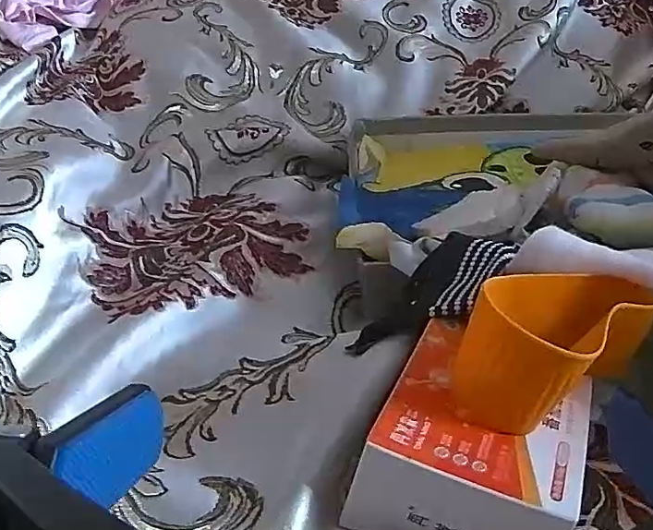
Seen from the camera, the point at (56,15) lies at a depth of 0.73m.
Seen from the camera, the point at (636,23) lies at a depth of 0.70m.
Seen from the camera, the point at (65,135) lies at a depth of 0.48m.
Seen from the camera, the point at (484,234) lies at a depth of 0.38m.
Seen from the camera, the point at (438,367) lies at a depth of 0.27m.
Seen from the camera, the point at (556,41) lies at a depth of 0.67m.
